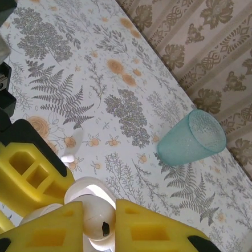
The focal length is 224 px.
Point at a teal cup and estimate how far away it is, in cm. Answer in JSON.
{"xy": [191, 140], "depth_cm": 33.3}
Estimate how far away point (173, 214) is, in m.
0.37
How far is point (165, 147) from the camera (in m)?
0.39
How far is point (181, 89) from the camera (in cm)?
54.7
